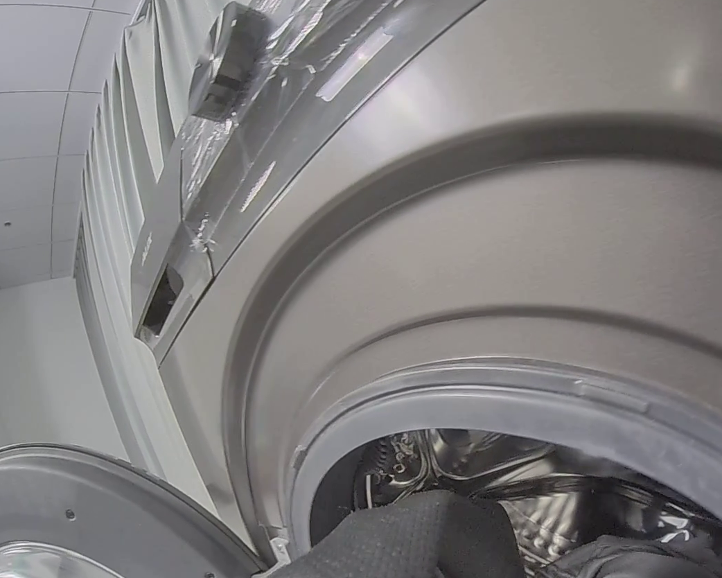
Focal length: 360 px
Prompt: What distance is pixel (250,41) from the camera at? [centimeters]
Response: Approx. 15 centimeters.

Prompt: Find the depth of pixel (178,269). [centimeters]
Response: Approx. 25 centimeters.

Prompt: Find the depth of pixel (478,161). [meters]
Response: Approx. 0.11 meters.

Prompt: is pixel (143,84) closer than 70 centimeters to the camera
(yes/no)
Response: No.

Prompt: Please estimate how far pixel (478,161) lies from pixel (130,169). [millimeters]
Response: Approx. 1831 millimeters.

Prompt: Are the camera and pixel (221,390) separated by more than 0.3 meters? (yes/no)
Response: No.

